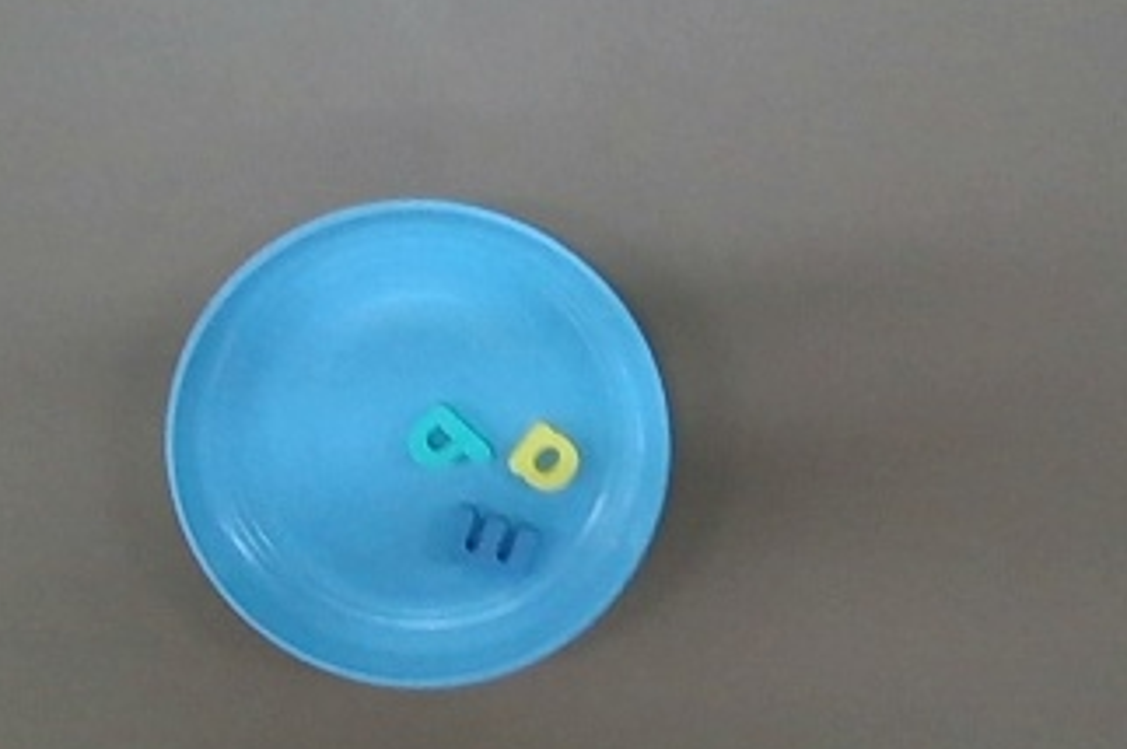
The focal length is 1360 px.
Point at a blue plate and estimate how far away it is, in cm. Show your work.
Position in the image: (365, 383)
Opposite edges: (166, 444), (666, 444)
Size in pixels = 666 - 166 = 500 px
Physical size ≈ 19.7 cm
Depth = focal length × physical size / size in pixels = 1360 × 19.7 / 500 = 53.6 cm
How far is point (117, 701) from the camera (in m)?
0.573
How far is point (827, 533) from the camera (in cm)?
57.2
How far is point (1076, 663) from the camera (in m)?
0.586
